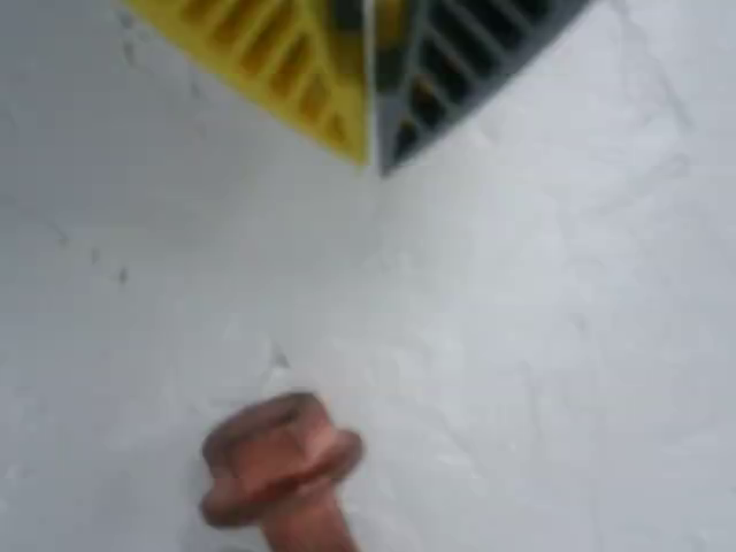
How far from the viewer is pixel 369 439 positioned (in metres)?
0.147

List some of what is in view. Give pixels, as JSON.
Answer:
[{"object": "bolt", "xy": [282, 465]}]

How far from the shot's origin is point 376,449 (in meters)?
0.147

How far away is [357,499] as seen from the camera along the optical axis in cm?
14.5
